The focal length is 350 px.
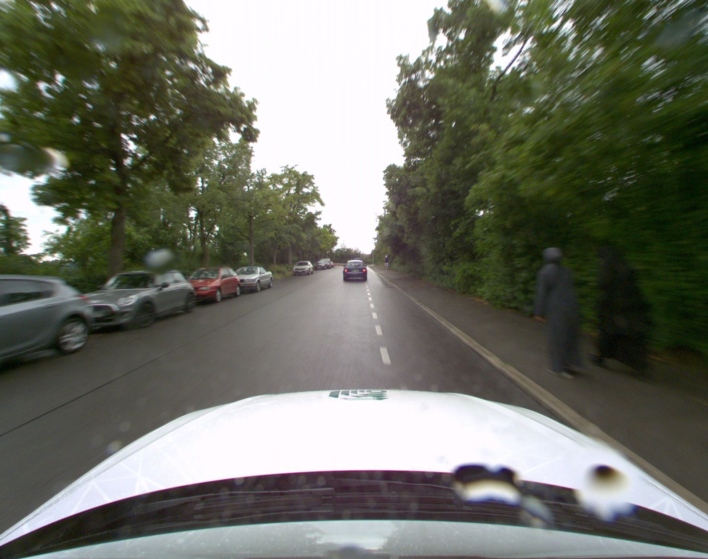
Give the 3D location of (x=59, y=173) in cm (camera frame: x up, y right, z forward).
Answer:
(297, -831, 974)

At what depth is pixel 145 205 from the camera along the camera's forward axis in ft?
45.3

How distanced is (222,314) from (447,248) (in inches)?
382

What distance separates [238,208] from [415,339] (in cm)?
1821

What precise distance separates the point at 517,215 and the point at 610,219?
7.00ft

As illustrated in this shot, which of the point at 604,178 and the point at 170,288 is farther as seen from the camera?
the point at 170,288

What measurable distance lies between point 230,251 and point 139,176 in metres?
23.9

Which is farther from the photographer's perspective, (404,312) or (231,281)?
(231,281)

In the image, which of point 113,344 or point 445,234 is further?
point 445,234

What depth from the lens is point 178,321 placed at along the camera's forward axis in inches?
366

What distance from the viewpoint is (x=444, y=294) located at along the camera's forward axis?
1346 cm

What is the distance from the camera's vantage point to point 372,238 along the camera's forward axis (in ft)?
208

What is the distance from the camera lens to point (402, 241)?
22.6m

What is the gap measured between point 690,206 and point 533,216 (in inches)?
147

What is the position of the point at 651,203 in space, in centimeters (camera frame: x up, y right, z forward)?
(92, 361, 423)

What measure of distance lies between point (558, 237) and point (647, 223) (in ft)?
7.56

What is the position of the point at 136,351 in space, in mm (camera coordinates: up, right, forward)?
(-1236, -3848, 6316)

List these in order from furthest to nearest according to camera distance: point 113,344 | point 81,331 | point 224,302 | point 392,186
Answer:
point 392,186, point 224,302, point 113,344, point 81,331

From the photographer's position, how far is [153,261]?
2181 cm

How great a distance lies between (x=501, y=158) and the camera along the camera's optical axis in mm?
6869

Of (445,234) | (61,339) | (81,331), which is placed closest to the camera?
(61,339)

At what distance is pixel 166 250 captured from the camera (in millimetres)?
23072

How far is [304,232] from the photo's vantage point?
4212 centimetres
